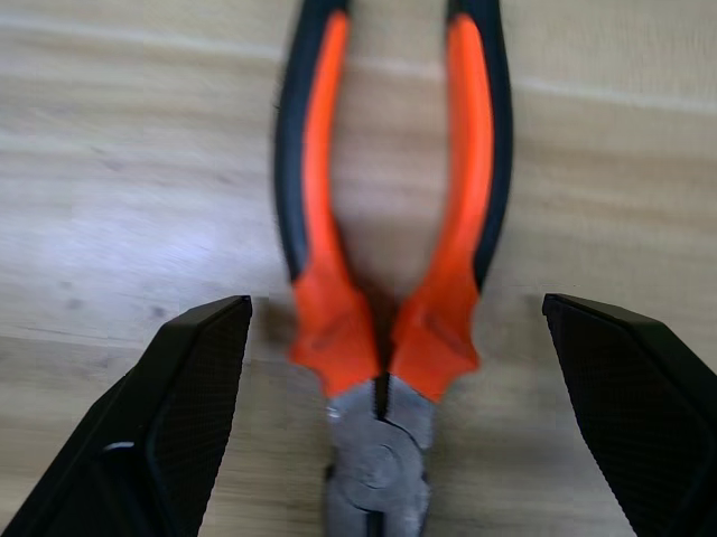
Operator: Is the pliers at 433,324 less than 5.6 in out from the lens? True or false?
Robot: true
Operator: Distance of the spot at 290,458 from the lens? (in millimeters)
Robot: approximately 110 mm
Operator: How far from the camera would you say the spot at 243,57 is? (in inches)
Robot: approximately 4.5 in
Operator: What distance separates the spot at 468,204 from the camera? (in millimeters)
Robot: approximately 99 mm
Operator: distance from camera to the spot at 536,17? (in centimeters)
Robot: approximately 11.8 cm
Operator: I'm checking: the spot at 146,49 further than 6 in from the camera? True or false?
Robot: false
